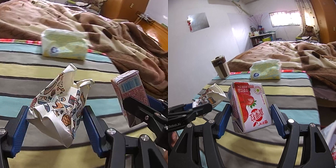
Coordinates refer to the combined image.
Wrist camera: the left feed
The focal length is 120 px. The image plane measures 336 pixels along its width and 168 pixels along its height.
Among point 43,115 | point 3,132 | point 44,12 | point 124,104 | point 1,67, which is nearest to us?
point 3,132

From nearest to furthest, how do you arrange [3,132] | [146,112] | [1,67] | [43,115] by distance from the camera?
[3,132] → [43,115] → [146,112] → [1,67]

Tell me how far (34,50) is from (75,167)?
12.46 inches

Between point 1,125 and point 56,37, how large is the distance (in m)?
0.275

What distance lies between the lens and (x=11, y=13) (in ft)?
1.728

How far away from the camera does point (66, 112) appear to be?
100 millimetres

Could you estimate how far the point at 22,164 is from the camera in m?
0.128

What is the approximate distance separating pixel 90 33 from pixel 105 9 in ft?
6.647

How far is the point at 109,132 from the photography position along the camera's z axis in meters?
0.082

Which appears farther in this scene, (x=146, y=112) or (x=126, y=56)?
(x=126, y=56)

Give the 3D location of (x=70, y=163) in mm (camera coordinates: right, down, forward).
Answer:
(-14, 126, 160)

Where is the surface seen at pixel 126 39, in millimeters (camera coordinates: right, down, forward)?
(421, -405, 1035)

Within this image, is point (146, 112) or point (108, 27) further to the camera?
point (108, 27)

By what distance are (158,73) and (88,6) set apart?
1.942 metres

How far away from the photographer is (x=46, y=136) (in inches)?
6.95

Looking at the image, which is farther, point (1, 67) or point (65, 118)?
point (1, 67)

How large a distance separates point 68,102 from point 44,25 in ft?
2.177

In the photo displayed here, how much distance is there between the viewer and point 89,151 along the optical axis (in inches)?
7.34

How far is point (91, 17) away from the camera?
2.674 ft

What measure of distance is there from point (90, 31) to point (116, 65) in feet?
0.993

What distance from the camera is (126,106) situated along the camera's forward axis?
0.147m

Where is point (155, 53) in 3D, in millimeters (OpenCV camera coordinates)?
(701, -269, 973)

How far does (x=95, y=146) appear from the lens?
0.080 m
